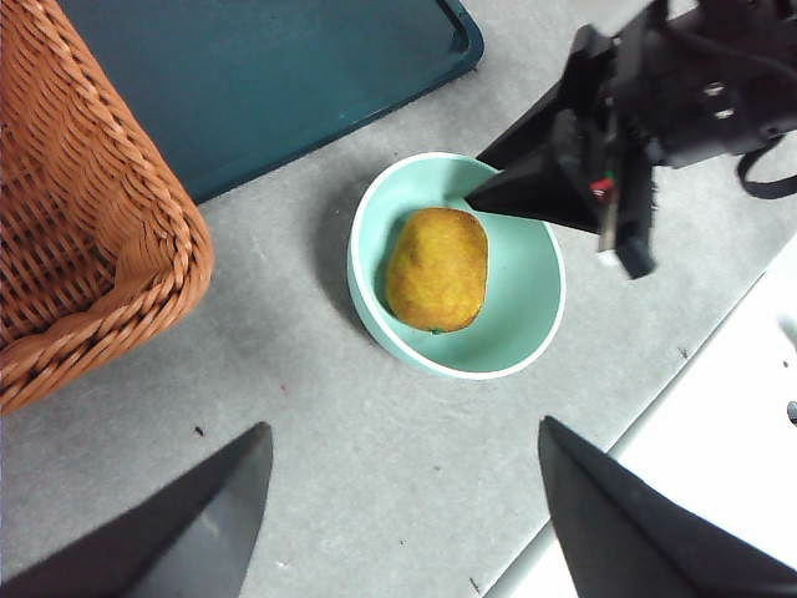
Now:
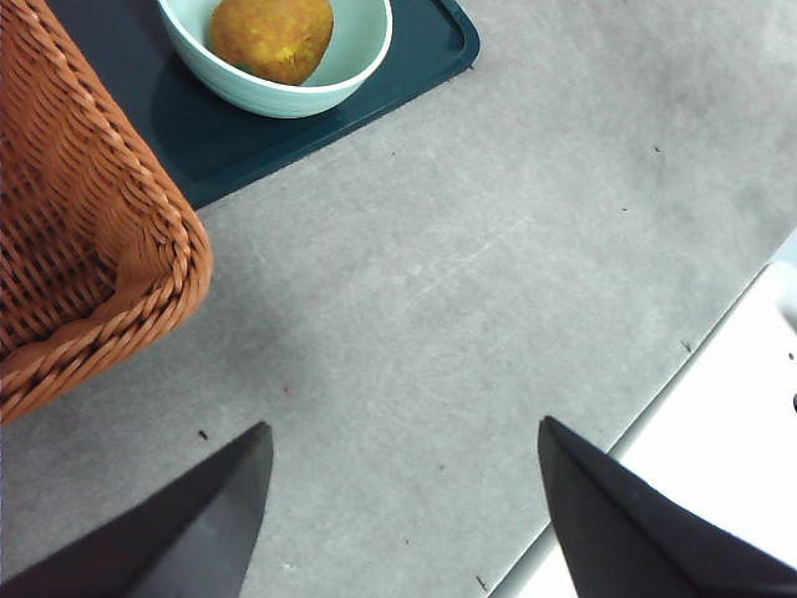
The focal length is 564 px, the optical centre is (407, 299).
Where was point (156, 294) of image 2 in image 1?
[156, 289]
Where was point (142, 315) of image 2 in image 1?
[142, 310]
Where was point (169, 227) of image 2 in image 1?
[171, 222]
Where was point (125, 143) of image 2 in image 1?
[128, 137]
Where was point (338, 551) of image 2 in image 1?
[332, 550]
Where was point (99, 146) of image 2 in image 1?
[101, 139]
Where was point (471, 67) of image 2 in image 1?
[474, 69]
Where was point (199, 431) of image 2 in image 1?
[196, 428]
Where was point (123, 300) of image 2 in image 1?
[123, 295]
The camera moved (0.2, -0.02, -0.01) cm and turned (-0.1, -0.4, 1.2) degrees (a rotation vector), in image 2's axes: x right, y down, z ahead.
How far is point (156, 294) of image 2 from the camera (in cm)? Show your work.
Same point in image 1: (156, 289)
Lens distortion: small
With the camera's turn undone = (156, 289) rotated by (0.1, 0.4, -1.2) degrees = (161, 293)
Shift in x = 161 - 156 = 5 px, too small to triangulate
Depth ~ 21.8 cm
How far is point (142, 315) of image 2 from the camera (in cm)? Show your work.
Same point in image 1: (142, 310)
Lens distortion: small
With the camera's turn undone = (142, 310) rotated by (0.1, 0.4, -1.2) degrees = (147, 314)
Shift in x = 147 - 142 = 5 px, too small to triangulate
Depth ~ 21.4 cm
